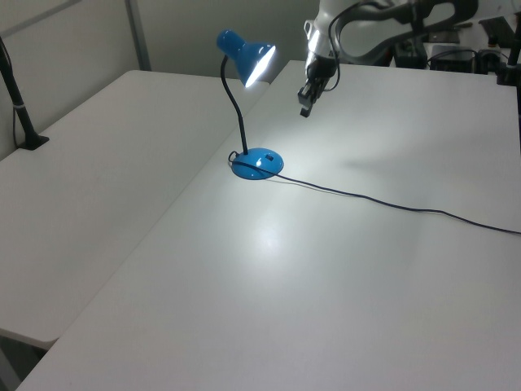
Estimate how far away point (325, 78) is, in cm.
113.0
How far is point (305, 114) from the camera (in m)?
1.226
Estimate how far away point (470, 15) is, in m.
0.855
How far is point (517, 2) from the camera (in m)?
0.831
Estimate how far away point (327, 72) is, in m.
1.120
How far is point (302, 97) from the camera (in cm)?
115.0
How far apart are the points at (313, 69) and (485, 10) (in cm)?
37.9
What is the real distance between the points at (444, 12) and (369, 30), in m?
0.130
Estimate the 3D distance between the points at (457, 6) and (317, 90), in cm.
38.8
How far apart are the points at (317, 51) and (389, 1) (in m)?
0.176
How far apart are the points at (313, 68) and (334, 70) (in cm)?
5.0
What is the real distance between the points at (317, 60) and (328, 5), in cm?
13.2
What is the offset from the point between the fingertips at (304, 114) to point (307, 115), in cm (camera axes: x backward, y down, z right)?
1.2, 0.4, 0.5
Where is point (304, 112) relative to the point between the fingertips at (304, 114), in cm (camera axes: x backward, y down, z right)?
1.7, -0.1, -0.3
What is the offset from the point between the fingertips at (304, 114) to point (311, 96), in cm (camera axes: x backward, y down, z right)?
5.9, -3.3, 1.0
